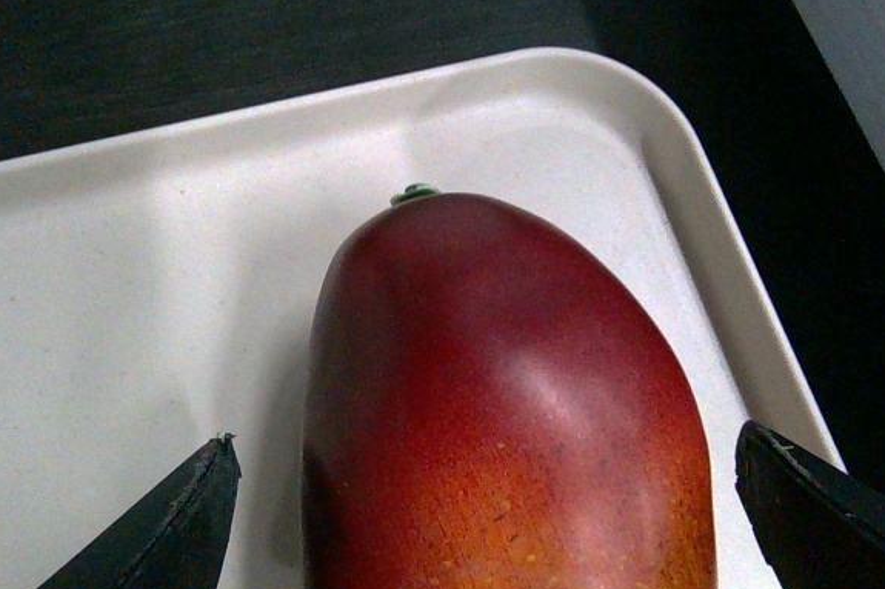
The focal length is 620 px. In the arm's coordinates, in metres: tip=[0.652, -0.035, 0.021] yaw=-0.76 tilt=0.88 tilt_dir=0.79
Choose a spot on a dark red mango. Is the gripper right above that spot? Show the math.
Dark red mango: at (508, 483)
Going straight down, the gripper lands at: (481, 440)
Error right in the image: about 0.001 m
Error up in the image: about -0.009 m
Image right, in the arm's axes = (cos(yaw), sin(yaw)) = (cos(-0.76), sin(-0.76)) = (0.725, -0.689)
Image up, in the arm's axes = (-sin(yaw), cos(yaw)) = (0.689, 0.725)
Move = error right * image right + error up * image up = 0.001 * (0.725, -0.689) + (-0.009) * (0.689, 0.725) = (-0.005, -0.007) m
Goal = tip + move = (0.652, -0.035) + (-0.005, -0.007) = (0.647, -0.042) m
Distance to move = sqrt((-0.005)^2 + (-0.007)^2) = 0.009 m
Lined up (within 0.02 m)? 0.009 < 0.02, so yes
